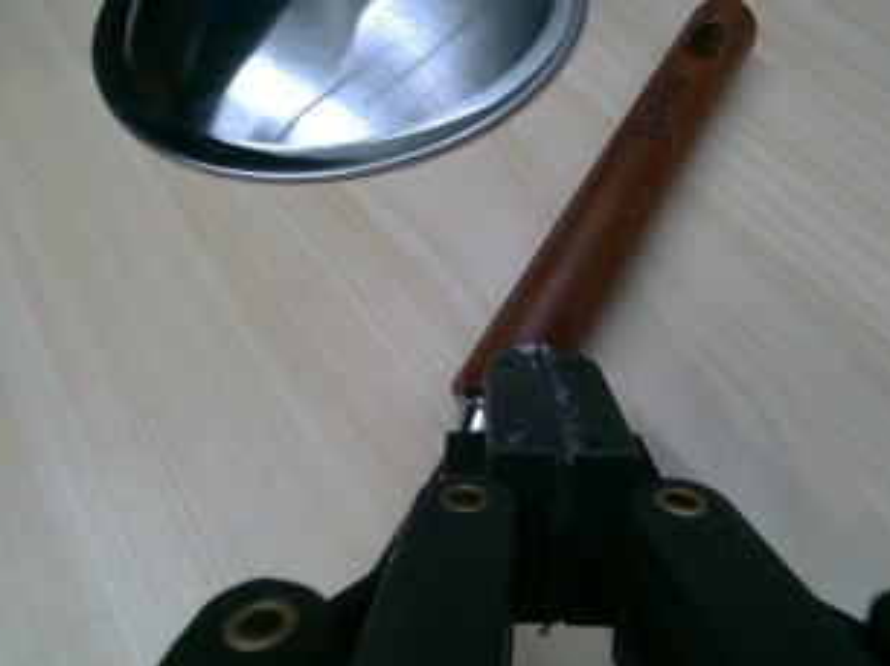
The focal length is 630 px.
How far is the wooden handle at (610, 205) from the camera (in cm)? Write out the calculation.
True size ≈ 1.6 cm
Endpoints: (582, 187), (645, 228)
Size in the image = √((645 - 582)² + (228 - 187)²) = 75 px
Depth = focal length × true size / size in the image = 630 × 1.6 / 75 = 13.4 cm
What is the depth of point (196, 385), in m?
0.14
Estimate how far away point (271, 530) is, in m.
0.12
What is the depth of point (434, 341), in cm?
13.7
